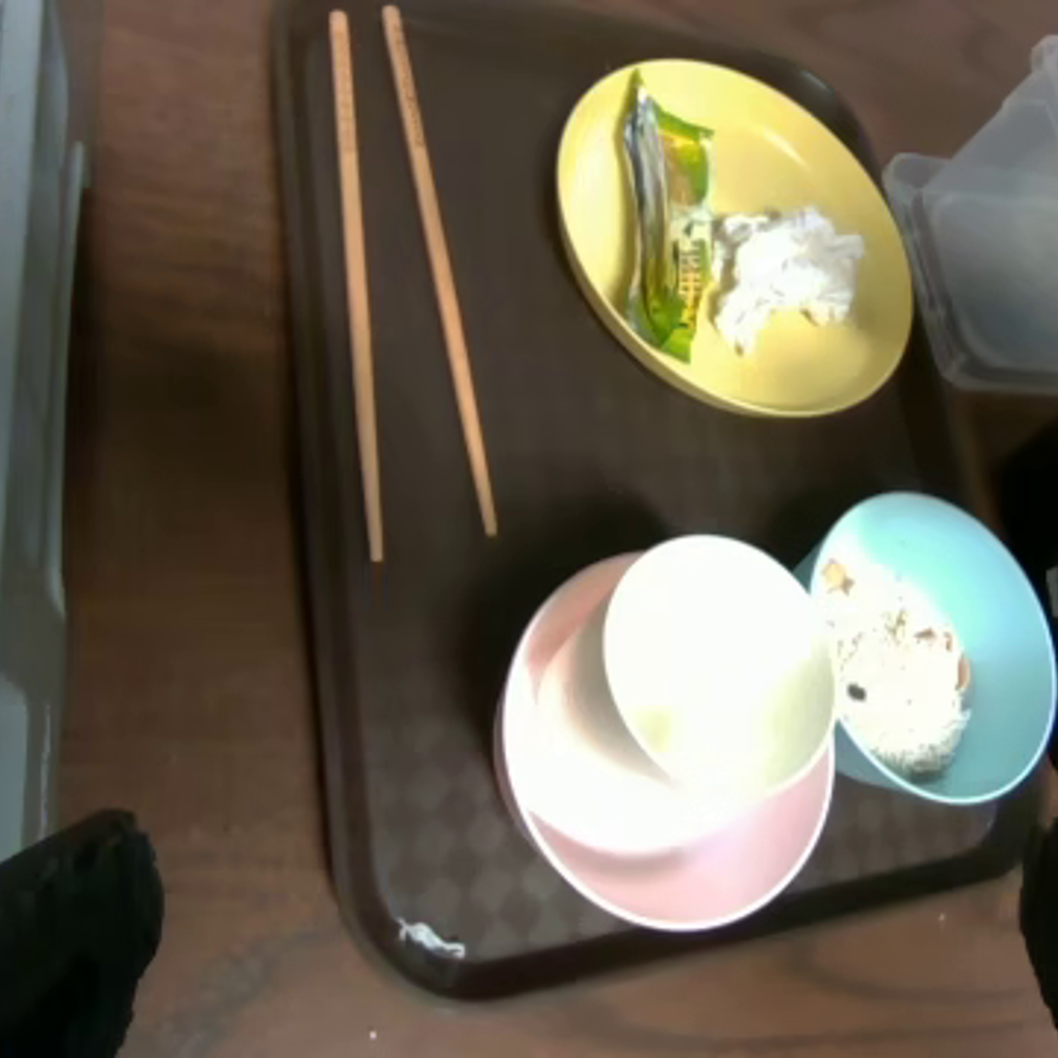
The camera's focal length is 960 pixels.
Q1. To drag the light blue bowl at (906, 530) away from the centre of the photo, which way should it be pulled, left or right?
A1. Right.

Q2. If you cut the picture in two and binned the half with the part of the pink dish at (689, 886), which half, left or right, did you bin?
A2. Right.

